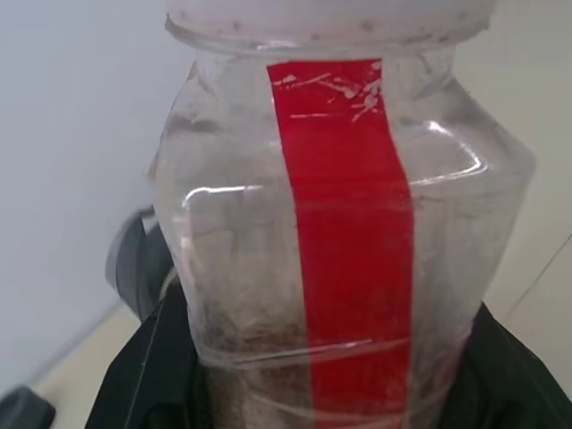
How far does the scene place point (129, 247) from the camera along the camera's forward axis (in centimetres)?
40.6

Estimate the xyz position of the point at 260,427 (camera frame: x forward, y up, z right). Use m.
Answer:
(0.062, -0.030, -0.004)

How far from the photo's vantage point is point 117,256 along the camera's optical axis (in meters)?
0.407

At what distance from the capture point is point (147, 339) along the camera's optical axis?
0.066 metres

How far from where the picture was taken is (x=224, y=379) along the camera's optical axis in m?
0.061

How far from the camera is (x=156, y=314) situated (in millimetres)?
70

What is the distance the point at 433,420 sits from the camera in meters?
0.066

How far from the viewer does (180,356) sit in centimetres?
6.1

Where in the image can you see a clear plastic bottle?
[340,276]

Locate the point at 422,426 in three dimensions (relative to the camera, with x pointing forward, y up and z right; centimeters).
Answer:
(6.5, -3.0, 2.0)

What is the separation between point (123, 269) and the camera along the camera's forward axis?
406 millimetres

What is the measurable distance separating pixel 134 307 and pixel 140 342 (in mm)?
380

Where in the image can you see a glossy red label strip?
[346, 242]
